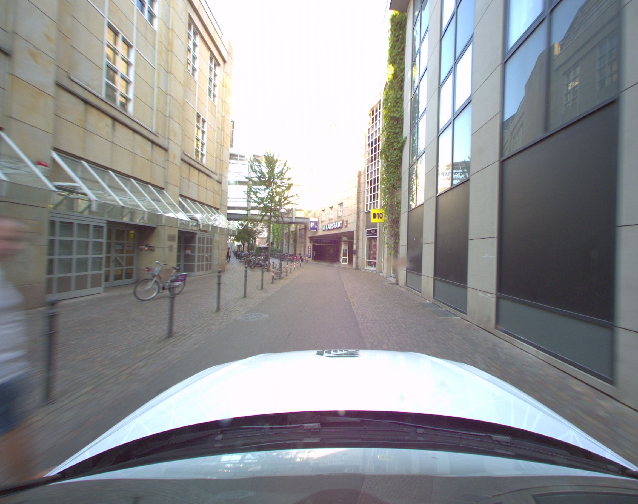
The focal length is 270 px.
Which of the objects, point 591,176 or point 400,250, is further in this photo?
point 400,250

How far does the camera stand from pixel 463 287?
5816 millimetres

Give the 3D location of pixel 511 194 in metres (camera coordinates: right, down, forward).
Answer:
(3.20, -0.95, 4.20)

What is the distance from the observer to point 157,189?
36.2ft

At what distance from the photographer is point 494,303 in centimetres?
461

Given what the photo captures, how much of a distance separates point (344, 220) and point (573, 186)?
69.1ft

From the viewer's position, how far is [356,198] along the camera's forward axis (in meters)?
21.8

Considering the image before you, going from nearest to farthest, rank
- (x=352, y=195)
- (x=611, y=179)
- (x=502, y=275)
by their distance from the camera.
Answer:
(x=611, y=179) < (x=502, y=275) < (x=352, y=195)

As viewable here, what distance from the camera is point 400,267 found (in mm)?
11348

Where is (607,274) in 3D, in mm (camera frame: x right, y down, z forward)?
(3051, 233, 2630)

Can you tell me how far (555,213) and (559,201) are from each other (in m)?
0.16

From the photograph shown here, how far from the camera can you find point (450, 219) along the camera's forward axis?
6518 millimetres

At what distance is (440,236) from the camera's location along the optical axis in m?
7.15

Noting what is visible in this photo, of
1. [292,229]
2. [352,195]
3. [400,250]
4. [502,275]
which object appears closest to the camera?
[502,275]

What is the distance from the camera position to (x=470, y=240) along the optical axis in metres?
5.44

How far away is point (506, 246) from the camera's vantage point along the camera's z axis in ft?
14.2

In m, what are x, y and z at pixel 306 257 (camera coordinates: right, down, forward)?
(-1.37, 0.61, 30.94)

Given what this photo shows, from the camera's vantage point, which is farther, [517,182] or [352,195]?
[352,195]

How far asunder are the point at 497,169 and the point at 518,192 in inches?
32.6

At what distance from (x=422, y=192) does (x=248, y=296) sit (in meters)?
6.83

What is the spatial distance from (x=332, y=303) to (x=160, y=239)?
796 centimetres

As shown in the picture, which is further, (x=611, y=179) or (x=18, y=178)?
(x=18, y=178)

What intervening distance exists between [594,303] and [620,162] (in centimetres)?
148
